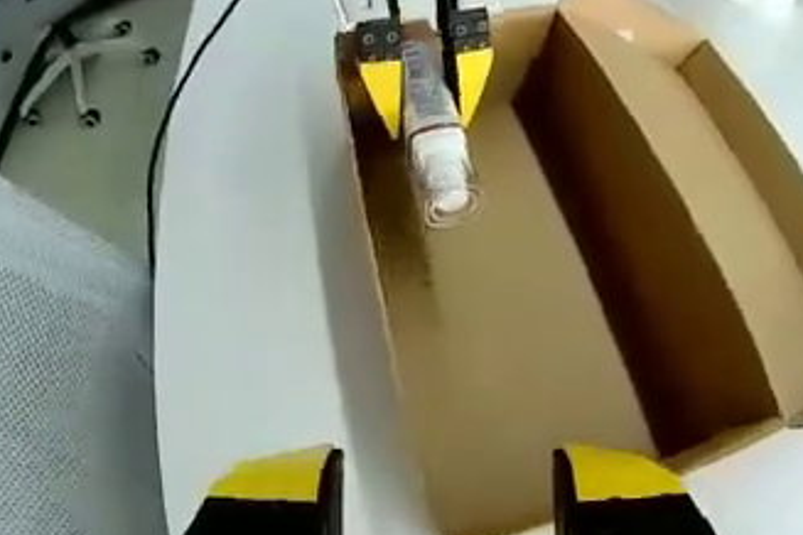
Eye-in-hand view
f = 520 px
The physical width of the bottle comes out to 2.9 centimeters.
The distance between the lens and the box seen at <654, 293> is 27.6 centimeters.
